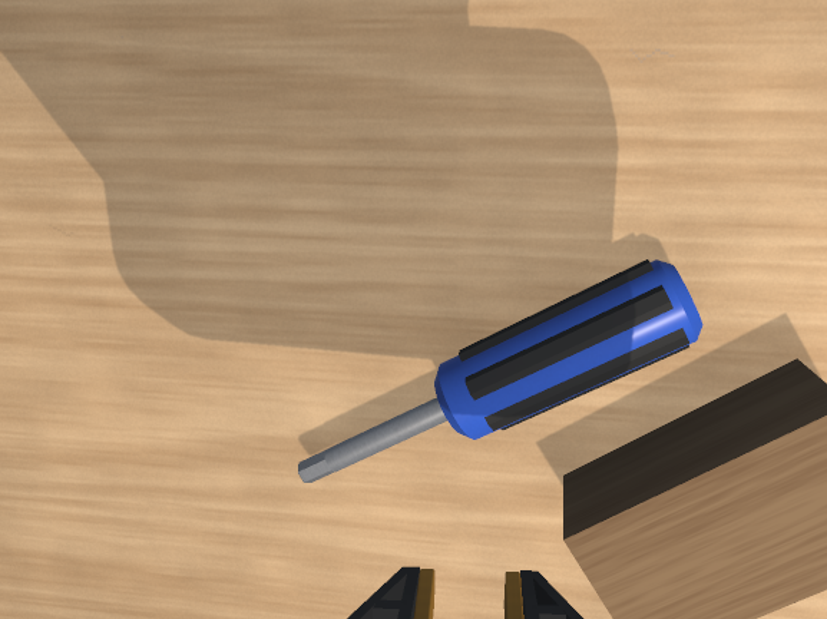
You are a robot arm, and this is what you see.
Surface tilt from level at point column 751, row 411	90°
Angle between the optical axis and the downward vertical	17°
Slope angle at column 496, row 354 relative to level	53°
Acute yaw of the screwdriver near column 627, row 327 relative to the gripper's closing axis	29°
